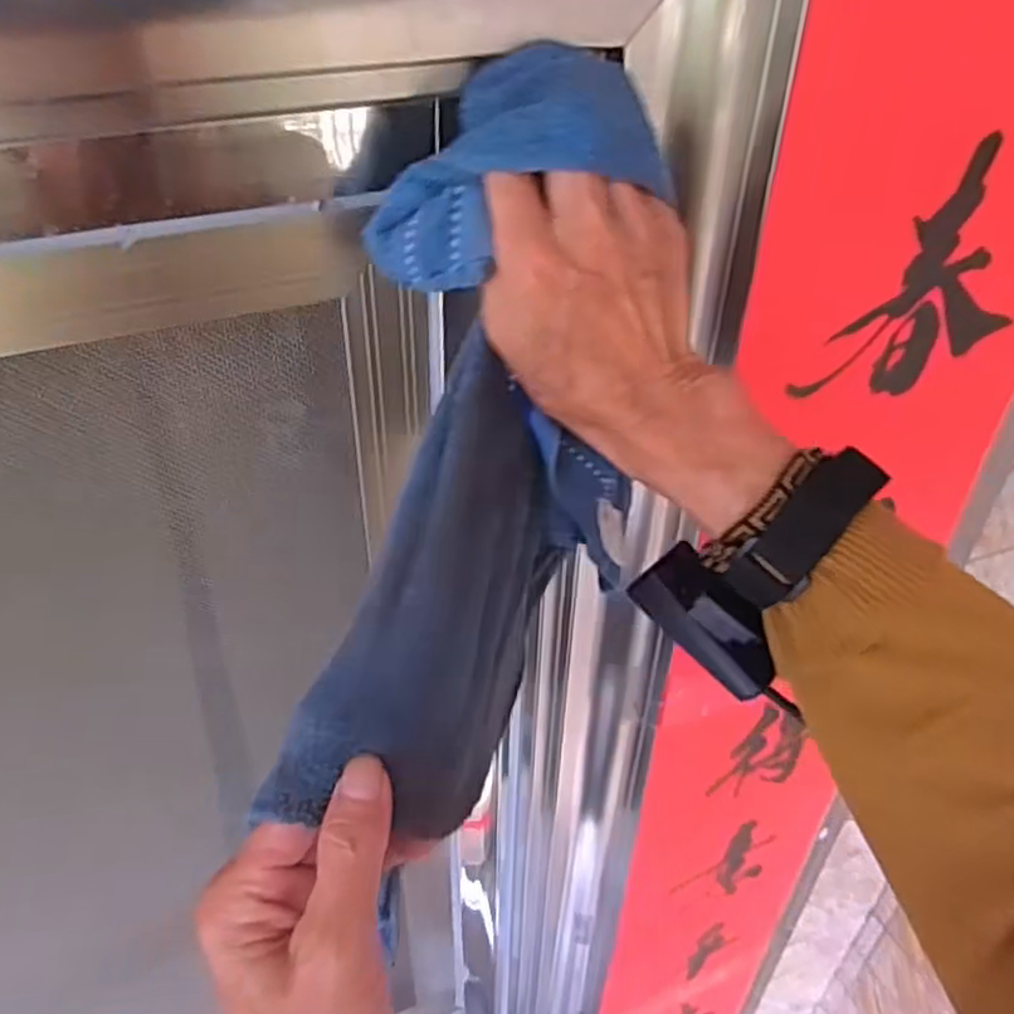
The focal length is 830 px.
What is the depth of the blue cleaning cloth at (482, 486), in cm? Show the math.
Edge pixels: (567, 45), (408, 837)
Physical size ≈ 34.2 cm
Size in pixels = √((567 − 408)² + (837 − 45)²) = 808 px
Distance from the camera = focal length × physical size / size in pixels = 830 × 34.2 / 808 = 35.1 cm
